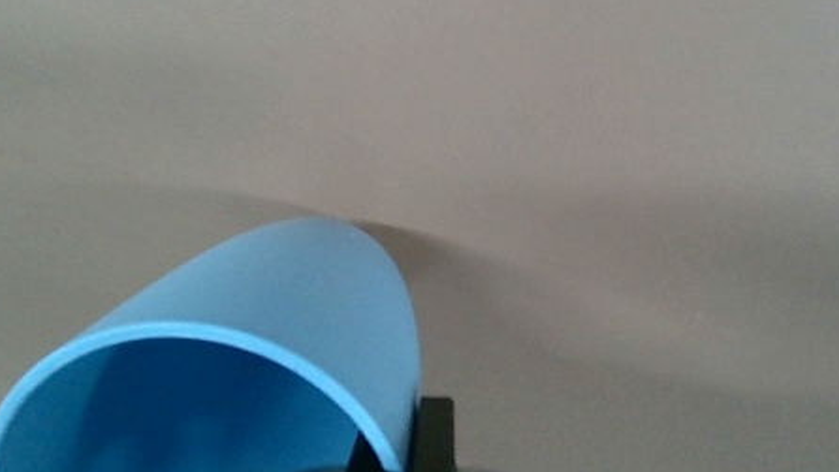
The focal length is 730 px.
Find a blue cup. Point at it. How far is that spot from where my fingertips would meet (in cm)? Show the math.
Where the fingertips would meet: pixel (415, 442), depth ≈ 16.4 cm
Blue cup: pixel (236, 380), depth ≈ 20.6 cm
Ahead = object depth − fingertip depth = 20.6 − 16.4 = 4.2 cm
Right of the fingertips ≈ -5.4 cm
Down from the fingertips ≈ -0.2 cm
Distance = √(ahead² + right² + down²) = √(4.2² + (-5.4)² + (-0.2)²) = 6.8 cm
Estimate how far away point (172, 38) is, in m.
0.24
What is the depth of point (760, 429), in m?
0.24
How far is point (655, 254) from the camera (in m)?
0.24
